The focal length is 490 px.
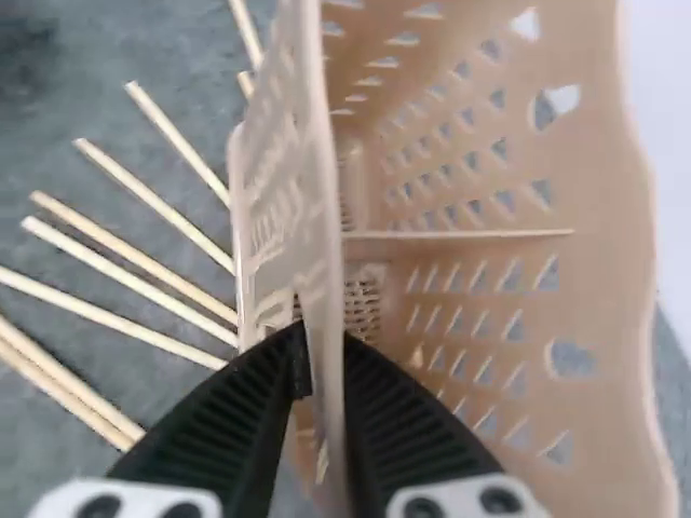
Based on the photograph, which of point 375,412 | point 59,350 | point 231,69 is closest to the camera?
point 375,412

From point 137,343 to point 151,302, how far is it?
0.019m

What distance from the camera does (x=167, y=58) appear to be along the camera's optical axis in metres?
0.242

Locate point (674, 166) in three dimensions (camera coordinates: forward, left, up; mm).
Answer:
(349, -236, 64)

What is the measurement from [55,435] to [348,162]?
184 millimetres

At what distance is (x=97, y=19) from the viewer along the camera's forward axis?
0.228m

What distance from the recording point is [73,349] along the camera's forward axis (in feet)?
0.689

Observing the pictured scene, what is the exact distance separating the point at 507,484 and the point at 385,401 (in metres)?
0.030

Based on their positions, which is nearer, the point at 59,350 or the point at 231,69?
the point at 59,350

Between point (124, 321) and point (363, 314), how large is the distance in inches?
4.38

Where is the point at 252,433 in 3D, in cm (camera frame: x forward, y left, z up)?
(9.3, 1.7, -3.3)

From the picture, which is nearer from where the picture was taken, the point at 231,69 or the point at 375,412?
the point at 375,412

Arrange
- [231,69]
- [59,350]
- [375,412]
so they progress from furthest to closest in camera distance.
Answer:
[231,69] > [59,350] > [375,412]

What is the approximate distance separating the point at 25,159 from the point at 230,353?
0.123 m

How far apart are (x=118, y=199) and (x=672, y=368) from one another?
1.470 ft

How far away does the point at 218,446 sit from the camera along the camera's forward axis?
3.48 inches

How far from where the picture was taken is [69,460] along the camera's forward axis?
20.5 centimetres

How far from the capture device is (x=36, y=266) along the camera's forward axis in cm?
20.6

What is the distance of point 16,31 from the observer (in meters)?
0.211

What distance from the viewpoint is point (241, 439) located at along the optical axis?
0.091 metres

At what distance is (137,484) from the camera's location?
7.7 cm

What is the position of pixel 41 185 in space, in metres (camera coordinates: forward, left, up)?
(0.210, 0.128, 0.031)

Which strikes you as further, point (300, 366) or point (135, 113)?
point (135, 113)
